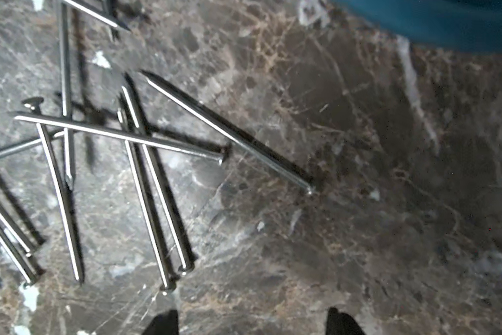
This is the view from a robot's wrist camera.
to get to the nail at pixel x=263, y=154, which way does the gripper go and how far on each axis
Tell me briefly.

0.5cm right, 2.7cm up and 4.4cm forward, relative to the hand.

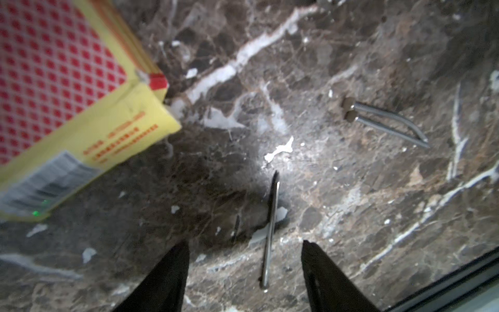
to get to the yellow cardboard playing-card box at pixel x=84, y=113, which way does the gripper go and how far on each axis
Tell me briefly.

4.9cm left, 7.4cm up and 1.0cm back, relative to the hand.

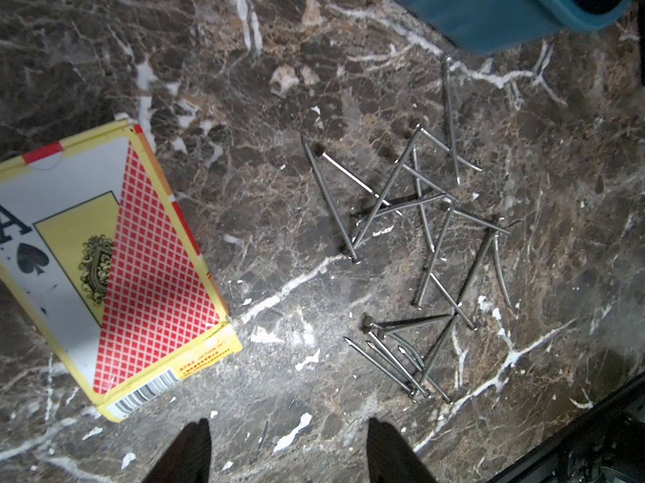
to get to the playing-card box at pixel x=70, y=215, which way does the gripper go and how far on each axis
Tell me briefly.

8.3cm left, 5.1cm up and 4.8cm forward, relative to the hand.

